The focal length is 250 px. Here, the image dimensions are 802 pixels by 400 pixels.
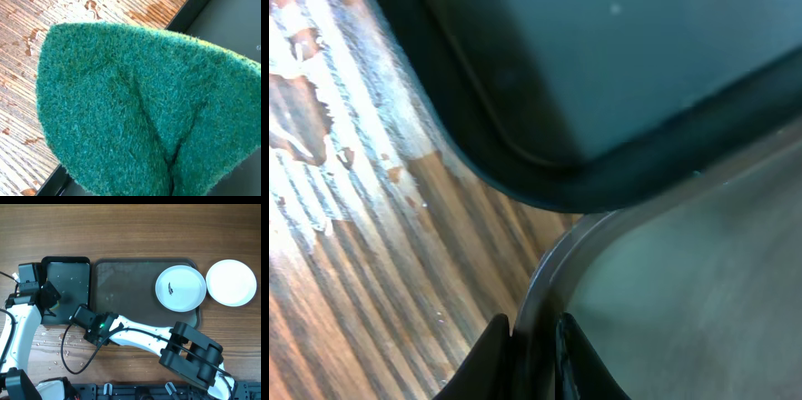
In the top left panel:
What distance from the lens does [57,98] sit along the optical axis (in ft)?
0.24

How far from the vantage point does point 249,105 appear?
59 mm

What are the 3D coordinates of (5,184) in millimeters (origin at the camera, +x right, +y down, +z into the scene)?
(-90, 64, 191)

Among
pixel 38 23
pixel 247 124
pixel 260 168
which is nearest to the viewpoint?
pixel 247 124

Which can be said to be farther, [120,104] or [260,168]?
[260,168]

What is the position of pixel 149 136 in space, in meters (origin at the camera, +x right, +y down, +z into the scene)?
(0.006, 0.011, 0.072)

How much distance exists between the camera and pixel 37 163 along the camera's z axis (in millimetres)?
190

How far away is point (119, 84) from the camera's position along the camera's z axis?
7.2 centimetres

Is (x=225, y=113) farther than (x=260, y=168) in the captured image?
No

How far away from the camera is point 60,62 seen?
0.07m

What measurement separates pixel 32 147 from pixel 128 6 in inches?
4.99

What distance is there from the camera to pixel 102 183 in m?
0.07

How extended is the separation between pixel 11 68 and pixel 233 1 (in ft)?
0.57

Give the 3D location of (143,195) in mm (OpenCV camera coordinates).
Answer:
(4, 28, 69)

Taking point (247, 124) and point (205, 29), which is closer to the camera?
point (247, 124)

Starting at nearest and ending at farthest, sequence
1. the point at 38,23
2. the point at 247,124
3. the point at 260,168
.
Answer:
the point at 247,124 < the point at 260,168 < the point at 38,23

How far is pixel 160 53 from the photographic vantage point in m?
0.07

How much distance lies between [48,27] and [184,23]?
0.10 m

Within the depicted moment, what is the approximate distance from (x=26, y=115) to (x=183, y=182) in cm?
15.4

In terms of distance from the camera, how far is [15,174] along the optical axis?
19.1 centimetres

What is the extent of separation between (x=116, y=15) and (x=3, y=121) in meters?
0.11

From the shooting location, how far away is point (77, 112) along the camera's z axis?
2.86 inches
